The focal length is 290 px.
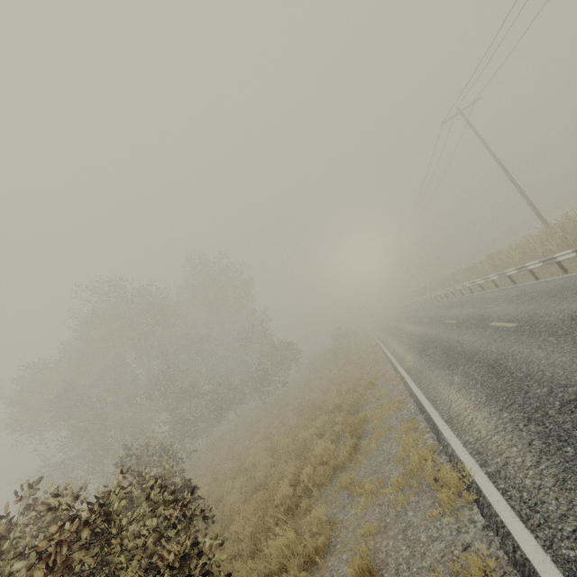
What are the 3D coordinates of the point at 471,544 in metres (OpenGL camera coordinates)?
(2.25, -3.14, -3.54)

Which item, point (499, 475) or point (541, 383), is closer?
point (499, 475)

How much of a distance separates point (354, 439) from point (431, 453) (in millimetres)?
3013

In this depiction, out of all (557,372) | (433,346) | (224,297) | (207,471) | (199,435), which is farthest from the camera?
(224,297)

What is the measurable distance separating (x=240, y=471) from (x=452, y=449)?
30.5ft

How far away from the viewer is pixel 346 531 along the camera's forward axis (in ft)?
16.9

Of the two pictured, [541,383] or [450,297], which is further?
[450,297]

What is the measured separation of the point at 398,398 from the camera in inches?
373

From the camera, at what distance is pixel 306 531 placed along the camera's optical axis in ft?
18.2

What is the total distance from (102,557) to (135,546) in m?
0.70

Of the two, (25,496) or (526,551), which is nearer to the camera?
(526,551)

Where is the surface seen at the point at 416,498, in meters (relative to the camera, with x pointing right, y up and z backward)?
(2.16, -3.55, -4.89)

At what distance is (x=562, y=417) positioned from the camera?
4.26 meters

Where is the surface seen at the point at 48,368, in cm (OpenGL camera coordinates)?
(-1944, -646, -2334)

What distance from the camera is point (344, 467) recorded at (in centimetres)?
752

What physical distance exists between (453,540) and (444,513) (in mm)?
511

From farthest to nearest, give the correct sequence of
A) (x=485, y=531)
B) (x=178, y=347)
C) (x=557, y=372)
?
(x=178, y=347), (x=557, y=372), (x=485, y=531)

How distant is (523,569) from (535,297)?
10.3 meters

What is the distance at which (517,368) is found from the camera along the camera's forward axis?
6.38 meters

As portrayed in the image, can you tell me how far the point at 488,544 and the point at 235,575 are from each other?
4156 mm

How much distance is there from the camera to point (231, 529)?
7281 millimetres

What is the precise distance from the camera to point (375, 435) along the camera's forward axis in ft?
26.3

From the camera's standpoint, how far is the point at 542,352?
251 inches
